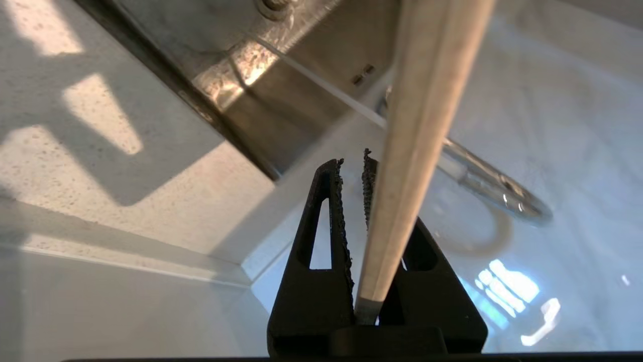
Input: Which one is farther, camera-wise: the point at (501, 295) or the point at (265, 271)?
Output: The point at (265, 271)
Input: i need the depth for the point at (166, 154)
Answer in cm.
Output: 34.7 cm
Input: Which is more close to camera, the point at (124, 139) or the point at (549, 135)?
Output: The point at (124, 139)
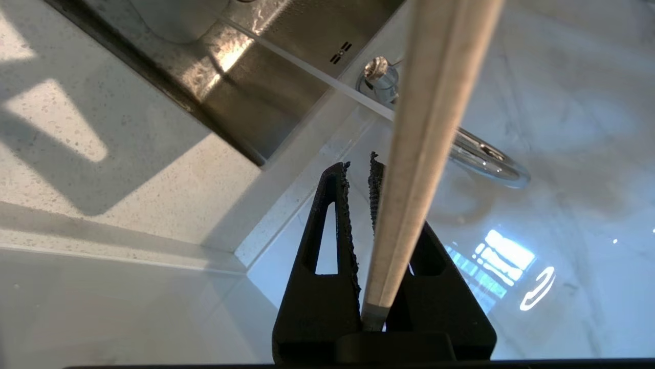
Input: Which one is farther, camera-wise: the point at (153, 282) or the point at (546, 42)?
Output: The point at (546, 42)
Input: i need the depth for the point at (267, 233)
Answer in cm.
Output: 61.7 cm
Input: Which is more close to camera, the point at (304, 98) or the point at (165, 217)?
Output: The point at (165, 217)
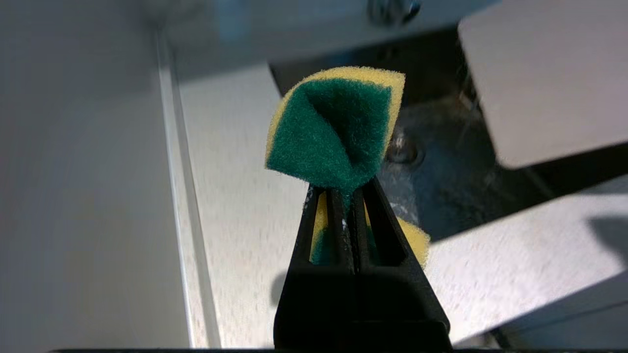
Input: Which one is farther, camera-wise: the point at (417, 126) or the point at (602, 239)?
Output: The point at (417, 126)
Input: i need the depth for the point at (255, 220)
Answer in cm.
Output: 37.4 cm
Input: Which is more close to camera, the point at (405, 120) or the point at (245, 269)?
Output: The point at (245, 269)
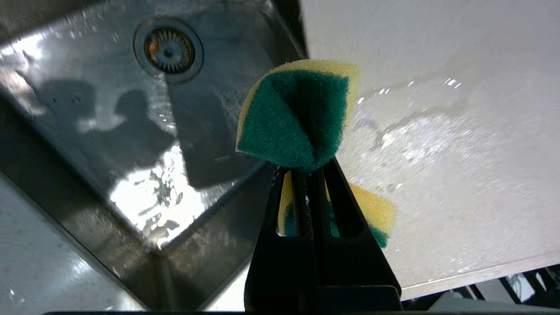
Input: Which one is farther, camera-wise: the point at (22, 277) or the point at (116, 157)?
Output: The point at (116, 157)
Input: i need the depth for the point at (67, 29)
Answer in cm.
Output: 44.4 cm
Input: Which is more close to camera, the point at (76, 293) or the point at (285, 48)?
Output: The point at (76, 293)
